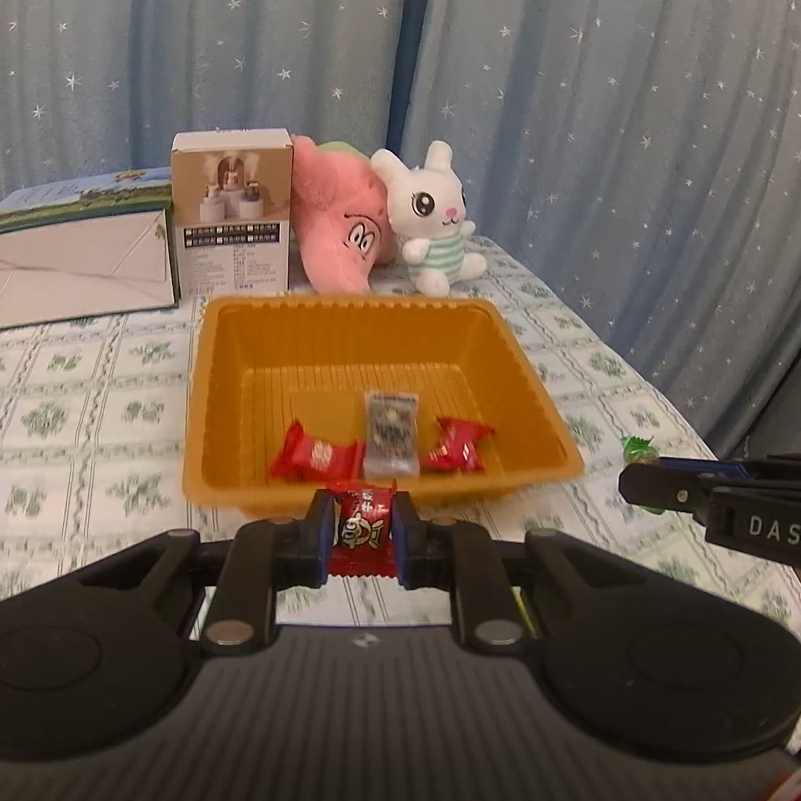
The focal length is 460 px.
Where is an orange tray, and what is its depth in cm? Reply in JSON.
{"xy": [276, 363], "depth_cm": 42.2}
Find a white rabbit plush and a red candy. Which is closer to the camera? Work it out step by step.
White rabbit plush: at (427, 204), depth ≈ 49.5 cm
Red candy: at (304, 457), depth ≈ 31.9 cm
Depths: 31.9 < 49.5
Closer to the camera: red candy
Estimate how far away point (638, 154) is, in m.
0.669
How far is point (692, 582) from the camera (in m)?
0.287
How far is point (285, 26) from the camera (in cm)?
53.8
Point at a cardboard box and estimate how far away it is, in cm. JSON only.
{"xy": [85, 246], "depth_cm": 40.7}
